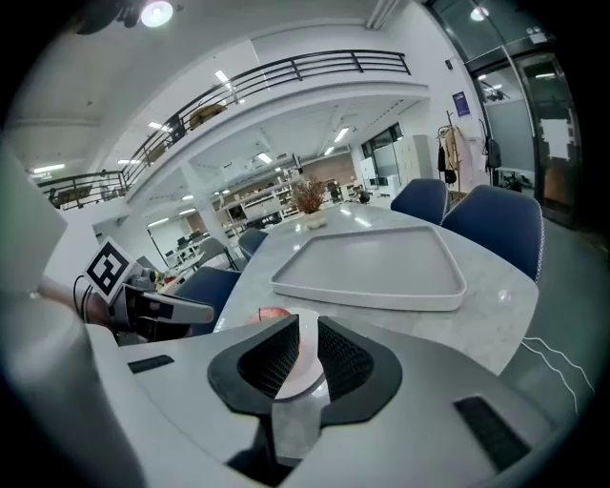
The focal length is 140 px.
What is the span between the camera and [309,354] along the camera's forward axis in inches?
6.73

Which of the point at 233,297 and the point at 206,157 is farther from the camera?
the point at 206,157

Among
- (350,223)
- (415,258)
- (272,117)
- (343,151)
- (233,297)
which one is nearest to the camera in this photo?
(415,258)

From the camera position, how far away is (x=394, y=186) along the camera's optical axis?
12.594 ft

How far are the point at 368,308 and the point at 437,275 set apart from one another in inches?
5.32

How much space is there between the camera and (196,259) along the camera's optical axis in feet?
3.261

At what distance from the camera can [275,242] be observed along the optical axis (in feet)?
2.399

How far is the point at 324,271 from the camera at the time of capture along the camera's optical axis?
338mm

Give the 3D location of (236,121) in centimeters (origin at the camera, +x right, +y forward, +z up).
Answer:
(-120.8, 188.4, 220.4)

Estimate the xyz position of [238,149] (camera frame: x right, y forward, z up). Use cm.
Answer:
(-174.5, 309.7, 256.0)

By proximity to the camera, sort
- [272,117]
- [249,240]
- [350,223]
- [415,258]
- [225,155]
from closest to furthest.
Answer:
1. [415,258]
2. [350,223]
3. [249,240]
4. [272,117]
5. [225,155]

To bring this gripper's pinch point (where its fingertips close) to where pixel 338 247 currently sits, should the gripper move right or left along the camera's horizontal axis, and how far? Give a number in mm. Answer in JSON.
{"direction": "right", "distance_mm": 103}

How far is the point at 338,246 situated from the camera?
421 mm

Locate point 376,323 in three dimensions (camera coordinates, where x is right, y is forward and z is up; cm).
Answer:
(10.4, 18.7, -11.2)

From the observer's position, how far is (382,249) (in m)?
0.330

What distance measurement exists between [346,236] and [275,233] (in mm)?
552

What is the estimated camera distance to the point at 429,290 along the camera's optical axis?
0.182 meters

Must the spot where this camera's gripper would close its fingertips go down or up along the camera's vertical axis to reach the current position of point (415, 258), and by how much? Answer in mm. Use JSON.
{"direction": "up", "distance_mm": 31}

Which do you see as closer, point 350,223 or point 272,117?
point 350,223

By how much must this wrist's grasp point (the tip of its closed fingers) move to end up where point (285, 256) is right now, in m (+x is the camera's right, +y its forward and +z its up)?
(-0.069, 0.416, 0.021)

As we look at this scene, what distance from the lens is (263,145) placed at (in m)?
3.387

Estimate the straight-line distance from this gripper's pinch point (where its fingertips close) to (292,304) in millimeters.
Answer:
195

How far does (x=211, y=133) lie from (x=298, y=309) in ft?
10.618

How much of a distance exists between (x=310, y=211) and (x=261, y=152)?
4.013 meters

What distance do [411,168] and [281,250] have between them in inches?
159.19

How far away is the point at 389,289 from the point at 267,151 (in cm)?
465.2

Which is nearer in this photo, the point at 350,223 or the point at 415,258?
the point at 415,258
